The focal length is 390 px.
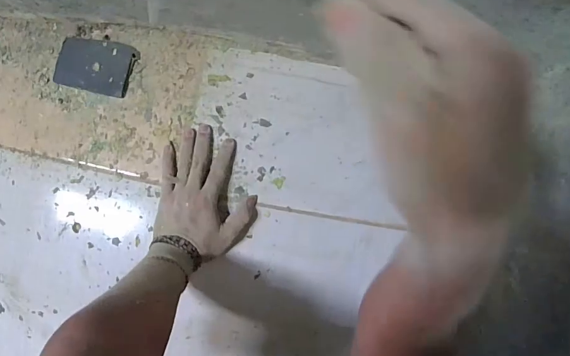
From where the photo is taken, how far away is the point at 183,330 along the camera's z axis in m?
0.467

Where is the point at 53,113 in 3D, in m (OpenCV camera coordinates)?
(-0.320, -0.086, 0.467)

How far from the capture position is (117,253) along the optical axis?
46.6 centimetres

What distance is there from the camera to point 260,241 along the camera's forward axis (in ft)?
1.567

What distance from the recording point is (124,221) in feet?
1.536

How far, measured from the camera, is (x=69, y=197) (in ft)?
1.524

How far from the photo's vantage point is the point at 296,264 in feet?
1.561

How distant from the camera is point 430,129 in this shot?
12.4 cm

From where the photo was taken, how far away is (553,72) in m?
0.338

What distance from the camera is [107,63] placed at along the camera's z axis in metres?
0.461
